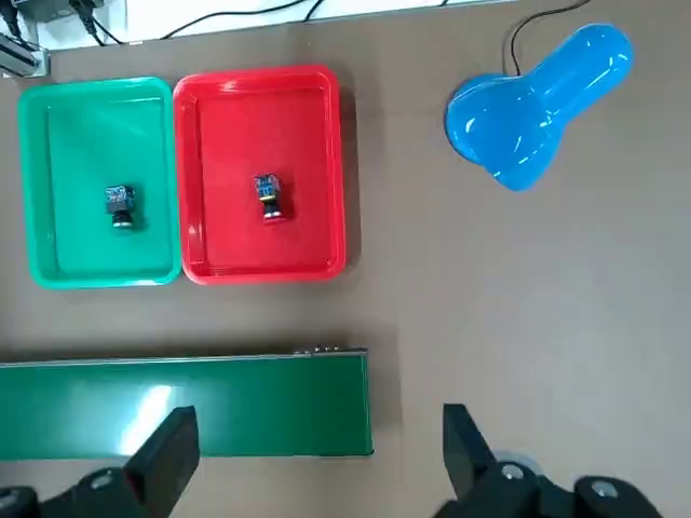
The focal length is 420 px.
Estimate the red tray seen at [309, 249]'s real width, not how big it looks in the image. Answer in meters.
0.263
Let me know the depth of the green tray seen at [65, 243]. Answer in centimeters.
71.1
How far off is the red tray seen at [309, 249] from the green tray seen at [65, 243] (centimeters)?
42.4
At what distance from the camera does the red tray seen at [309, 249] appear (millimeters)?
677
